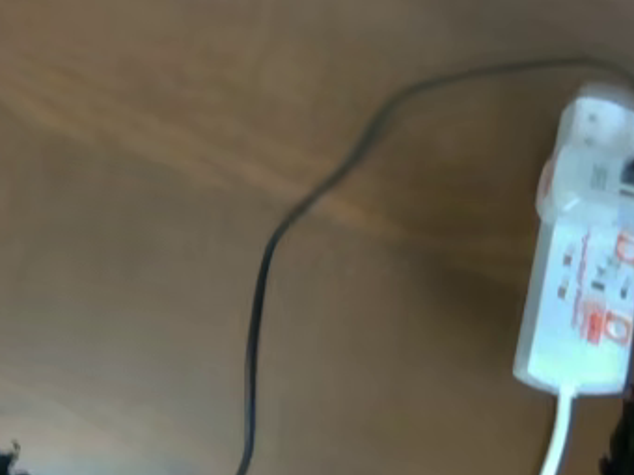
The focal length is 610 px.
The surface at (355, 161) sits 42.8 cm from the camera.
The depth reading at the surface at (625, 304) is 39.1 cm.
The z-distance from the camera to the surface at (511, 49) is 46.7 cm.
